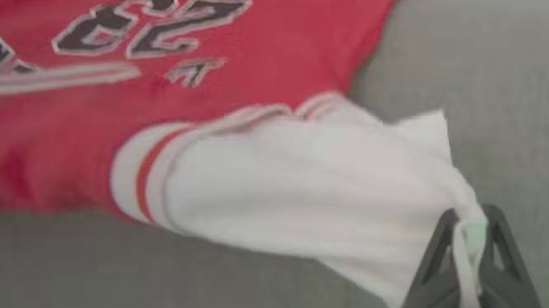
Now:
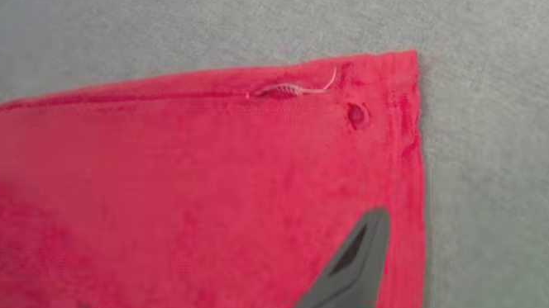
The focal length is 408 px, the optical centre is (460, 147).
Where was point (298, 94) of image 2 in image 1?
moved
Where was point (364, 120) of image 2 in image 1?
moved
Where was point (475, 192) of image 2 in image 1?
out of view
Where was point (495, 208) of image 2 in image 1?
out of view
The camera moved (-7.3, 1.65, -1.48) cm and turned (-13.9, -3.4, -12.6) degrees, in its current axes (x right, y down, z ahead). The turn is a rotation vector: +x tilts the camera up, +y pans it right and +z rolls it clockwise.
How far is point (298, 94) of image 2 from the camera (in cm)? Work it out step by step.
Same point in image 1: it moved, so can't triangulate
Depth by eye ≈ 20.5 cm
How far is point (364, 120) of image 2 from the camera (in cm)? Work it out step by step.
Same point in image 1: it moved, so can't triangulate
Depth by eye ≈ 20.2 cm
